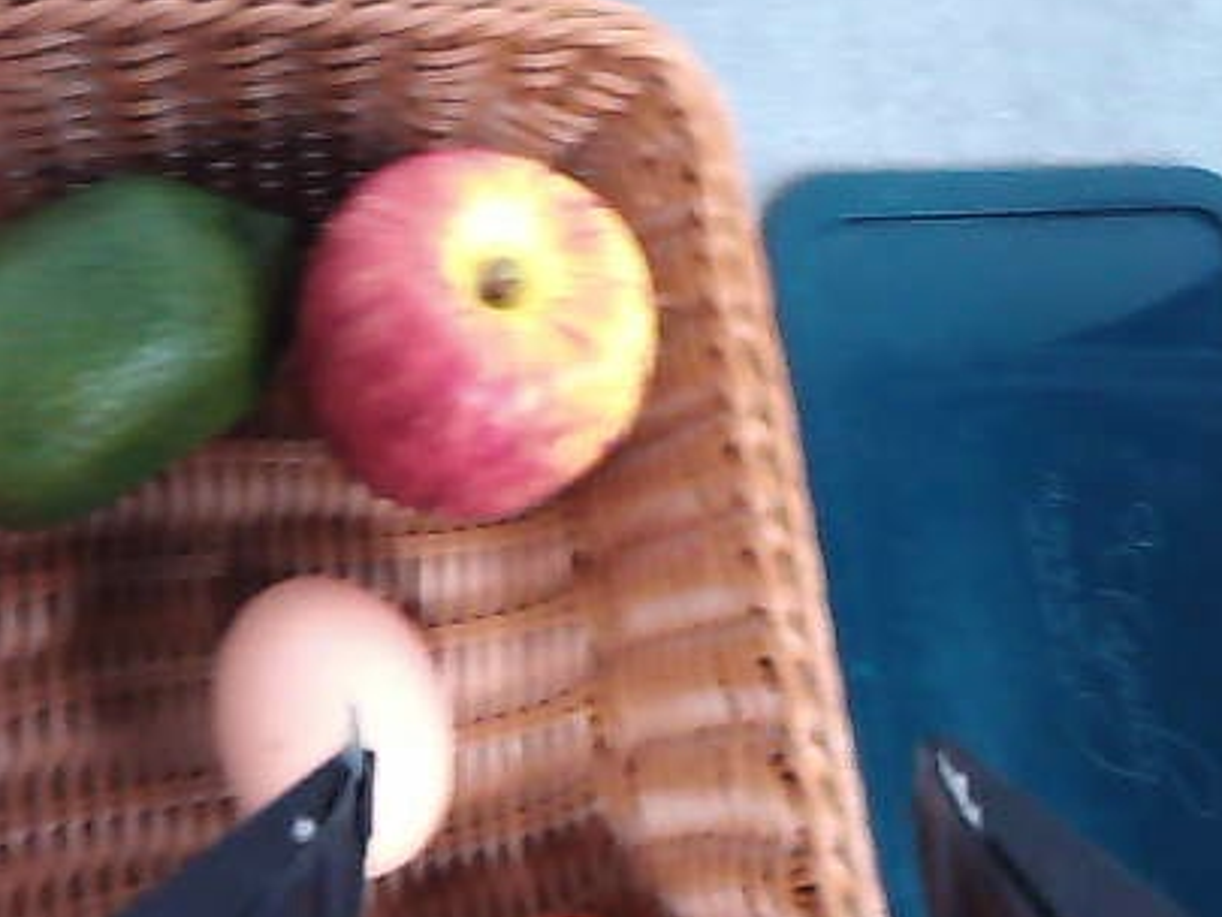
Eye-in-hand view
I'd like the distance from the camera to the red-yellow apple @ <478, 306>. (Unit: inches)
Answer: 10.1
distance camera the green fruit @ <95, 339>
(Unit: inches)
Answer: 9.7
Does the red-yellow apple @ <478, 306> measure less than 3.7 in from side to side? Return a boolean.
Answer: True
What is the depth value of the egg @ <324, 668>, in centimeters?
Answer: 26.1
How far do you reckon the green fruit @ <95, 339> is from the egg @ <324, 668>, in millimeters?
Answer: 73
